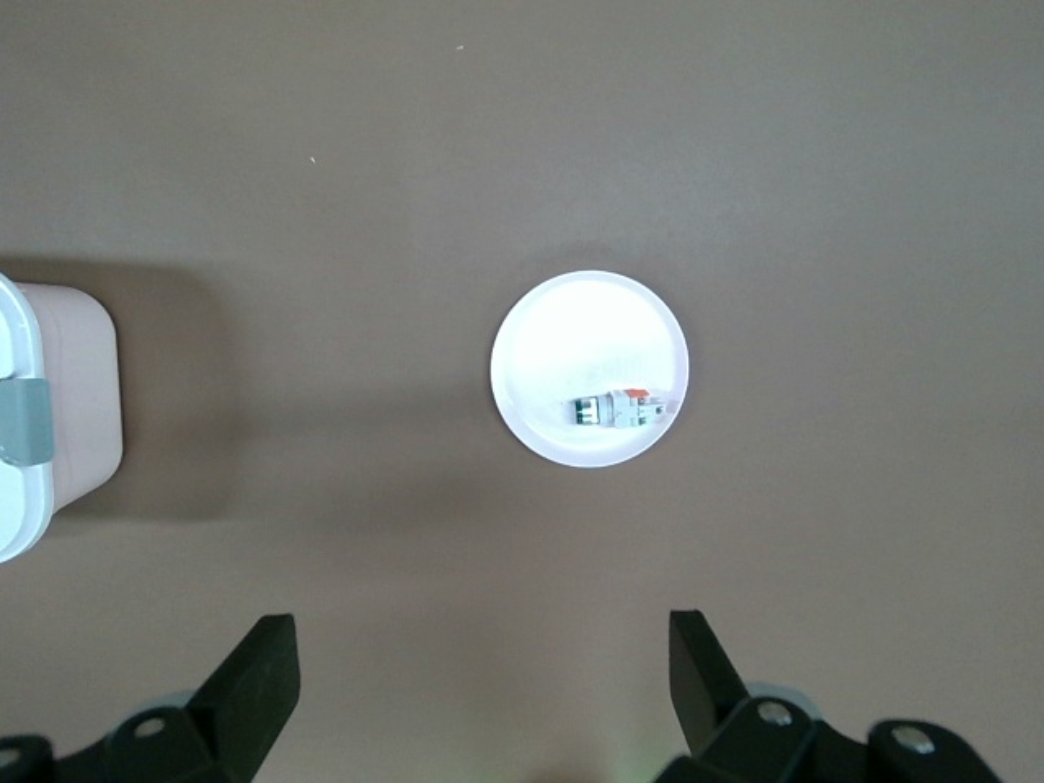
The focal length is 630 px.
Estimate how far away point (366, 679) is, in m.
0.659
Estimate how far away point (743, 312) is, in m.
0.595
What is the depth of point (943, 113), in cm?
56.4
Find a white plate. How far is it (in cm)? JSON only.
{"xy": [589, 333], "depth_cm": 59.6}
